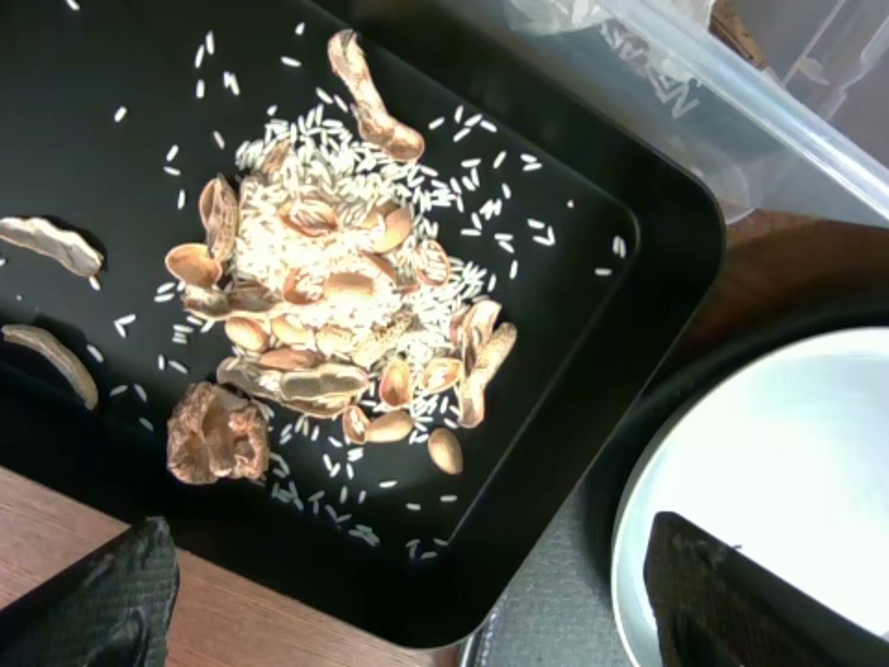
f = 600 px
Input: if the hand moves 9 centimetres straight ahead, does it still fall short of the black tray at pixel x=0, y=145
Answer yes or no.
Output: Yes.
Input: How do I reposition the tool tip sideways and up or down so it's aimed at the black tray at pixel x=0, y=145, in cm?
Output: Left: 14.0 centimetres; up: 4.1 centimetres.
